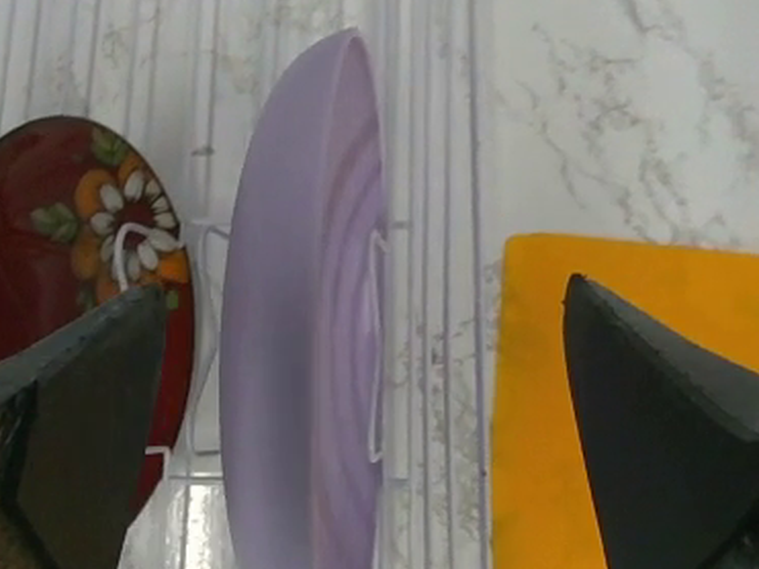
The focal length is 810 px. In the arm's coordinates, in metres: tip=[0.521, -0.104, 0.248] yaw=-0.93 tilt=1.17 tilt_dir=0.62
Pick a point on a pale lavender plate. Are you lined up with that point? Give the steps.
Pale lavender plate: pixel (301, 303)
Spot straight below the gripper: (348, 384)
Error right in the image ≈ -0.013 m
Error up in the image ≈ 0.003 m
Image right, in the arm's axes = (cos(yaw), sin(yaw)) = (cos(-0.93), sin(-0.93)) = (0.598, -0.802)
Image up, in the arm's axes = (-sin(yaw), cos(yaw)) = (0.802, 0.598)
Move = error right · image right + error up · image up = -0.013 · (0.598, -0.802) + 0.003 · (0.802, 0.598) = (-0.005, 0.012) m
Goal = tip + move = (0.521, -0.104) + (-0.005, 0.012) = (0.516, -0.092) m
Length of the move = √((-0.005)² + 0.012²) = 0.013 m
Lined up (within 0.02 m)? 0.013 < 0.02, so yes
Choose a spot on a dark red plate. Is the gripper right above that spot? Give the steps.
Dark red plate: pixel (19, 256)
Spot straight below the gripper: (348, 384)
Error right in the image ≈ -0.112 m
Error up in the image ≈ 0.035 m
Image right, in the arm's axes = (cos(yaw), sin(yaw)) = (cos(-0.93), sin(-0.93)) = (0.598, -0.802)
Image up, in the arm's axes = (-sin(yaw), cos(yaw)) = (0.802, 0.598)
Move = error right · image right + error up · image up = -0.112 · (0.598, -0.802) + 0.035 · (0.802, 0.598) = (-0.039, 0.111) m
Goal = tip + move = (0.521, -0.104) + (-0.039, 0.111) = (0.482, 0.007) m
Length of the move = √((-0.039)² + 0.111²) = 0.118 m
Lined up (within 0.02 m)? 0.118 ≥ 0.02, so no
